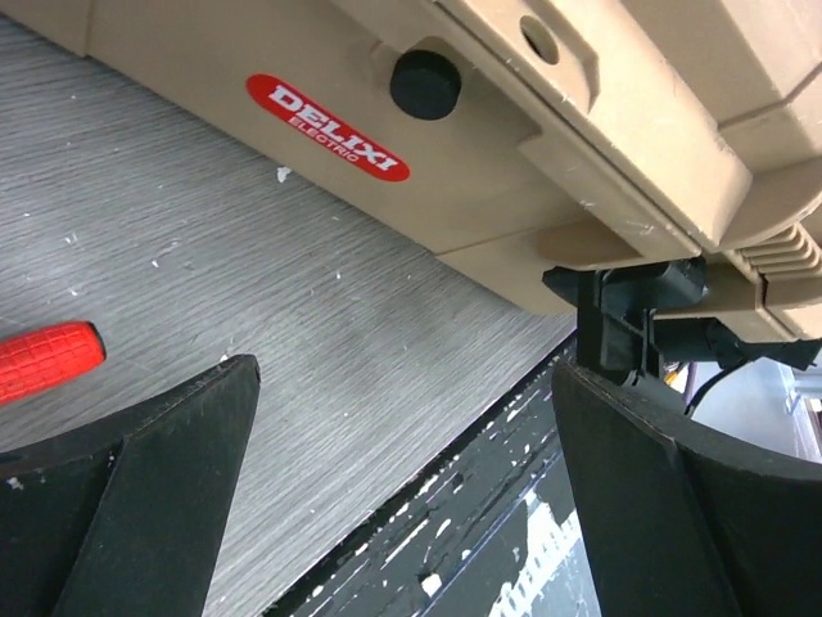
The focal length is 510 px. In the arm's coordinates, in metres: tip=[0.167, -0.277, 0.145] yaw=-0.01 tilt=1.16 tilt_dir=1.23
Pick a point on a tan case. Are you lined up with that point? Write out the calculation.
Tan case: at (632, 131)
Where the gripper would land if it went straight down: (251, 378)
Offset right in the picture ≈ 0.036 m
Offset up in the picture ≈ 0.063 m
Picture right, in the arm's axes = (cos(yaw), sin(yaw)) = (cos(-0.01), sin(-0.01)) = (1.000, -0.010)
Picture up, in the arm's axes = (-sin(yaw), cos(yaw)) = (0.010, 1.000)
Move = offset right × picture right + offset up × picture up = 0.036 × (1.000, -0.010) + 0.063 × (0.010, 1.000) = (0.037, 0.063) m
New position = tip + move = (0.167, -0.277) + (0.037, 0.063) = (0.204, -0.214) m
Distance to move = √(0.037² + 0.063²) = 0.073 m
Lined up (within 0.02 m)? 0.073 ≥ 0.02, so no
